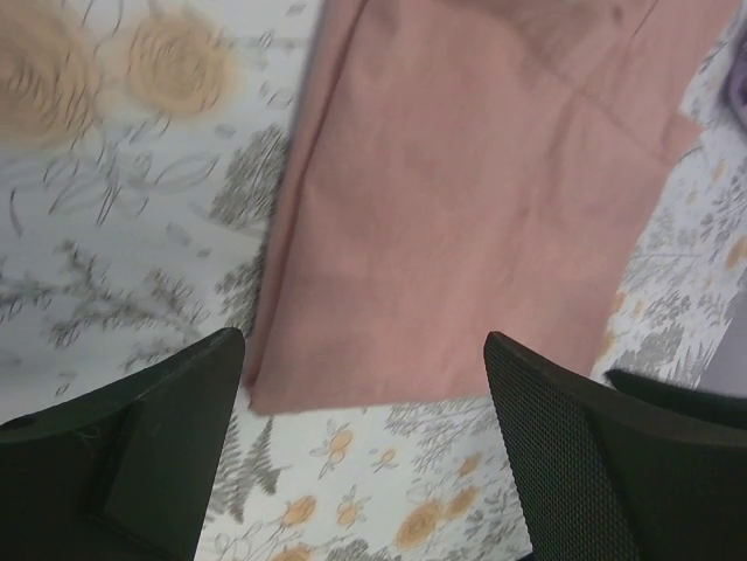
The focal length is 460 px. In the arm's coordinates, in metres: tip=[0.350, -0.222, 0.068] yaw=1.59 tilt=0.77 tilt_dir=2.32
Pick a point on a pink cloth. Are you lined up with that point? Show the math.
Pink cloth: at (488, 145)
Going straight down, the gripper lands at: (313, 307)
Offset right in the picture: about 0.091 m
Offset up in the picture: about 0.053 m
Picture right, in the arm's axes = (cos(yaw), sin(yaw)) = (cos(1.59), sin(1.59)) = (-0.019, 1.000)
Picture up, in the arm's axes = (-sin(yaw), cos(yaw)) = (-1.000, -0.019)
Move = offset right * picture right + offset up * picture up = 0.091 * (-0.019, 1.000) + 0.053 * (-1.000, -0.019) = (-0.055, 0.090) m
Target = tip + move = (0.350, -0.222) + (-0.055, 0.090) = (0.295, -0.132) m
Distance to move = sqrt((-0.055)^2 + 0.090^2) = 0.105 m
Lined up (within 0.02 m)? 0.105 >= 0.02, so no
